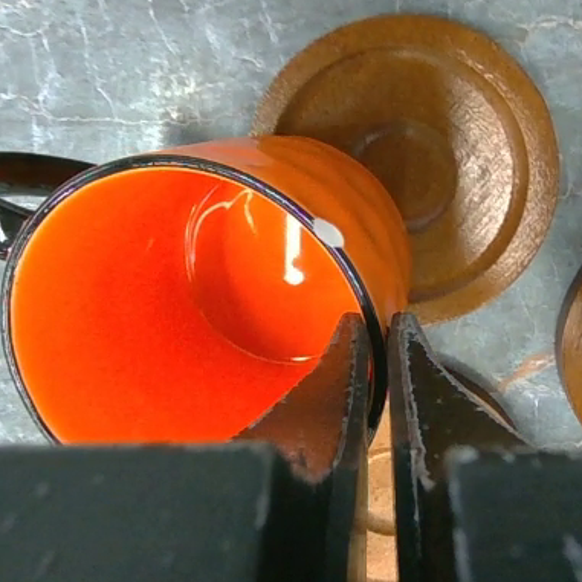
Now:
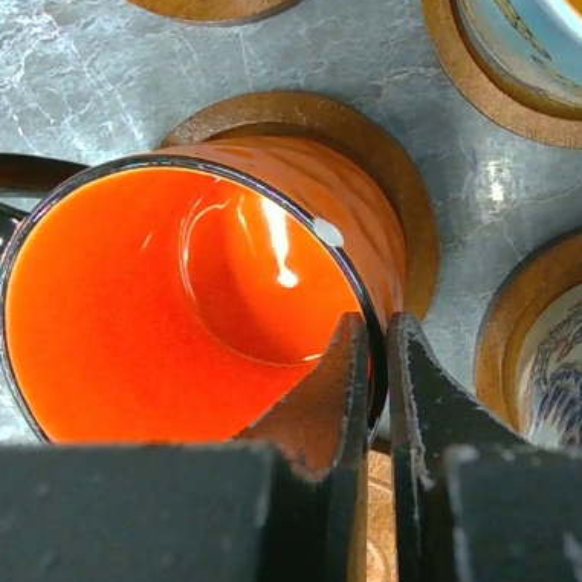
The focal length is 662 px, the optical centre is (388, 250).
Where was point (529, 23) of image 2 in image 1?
out of view
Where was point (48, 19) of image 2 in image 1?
out of view
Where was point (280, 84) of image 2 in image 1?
[428, 11]
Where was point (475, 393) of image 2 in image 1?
[556, 342]
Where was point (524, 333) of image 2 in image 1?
out of view
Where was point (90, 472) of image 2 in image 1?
on the gripper
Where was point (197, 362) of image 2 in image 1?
moved
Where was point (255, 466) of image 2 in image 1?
on the gripper
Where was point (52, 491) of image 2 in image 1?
on the gripper
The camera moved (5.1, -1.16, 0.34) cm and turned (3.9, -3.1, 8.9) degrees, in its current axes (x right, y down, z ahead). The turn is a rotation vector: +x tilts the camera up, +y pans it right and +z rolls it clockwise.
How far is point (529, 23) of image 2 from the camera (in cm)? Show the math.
Match in image 1: out of view, so can't triangulate
Depth ≈ 11.4 cm
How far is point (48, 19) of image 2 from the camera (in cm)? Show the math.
Match in image 1: out of view, so can't triangulate
Depth ≈ 22.6 cm
